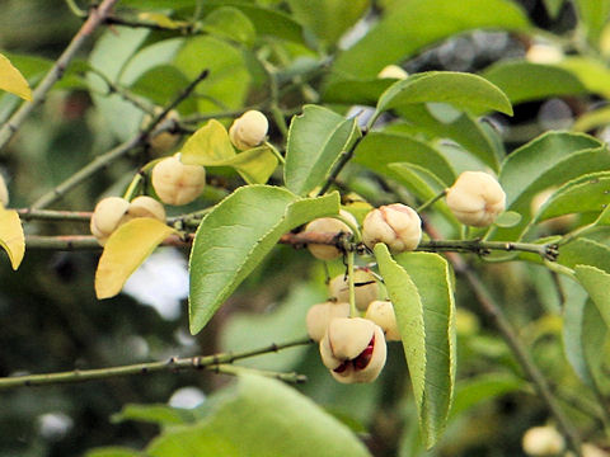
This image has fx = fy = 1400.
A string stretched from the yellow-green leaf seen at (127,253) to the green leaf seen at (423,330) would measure 5 cm.
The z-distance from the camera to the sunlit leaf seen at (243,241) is 21 cm.
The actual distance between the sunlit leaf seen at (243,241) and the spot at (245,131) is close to 3 cm.
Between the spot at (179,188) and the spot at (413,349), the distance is 6 cm.
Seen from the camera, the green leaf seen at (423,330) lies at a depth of 20 cm.
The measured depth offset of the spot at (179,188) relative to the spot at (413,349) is 4 cm.
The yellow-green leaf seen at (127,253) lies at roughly 23 cm from the camera.
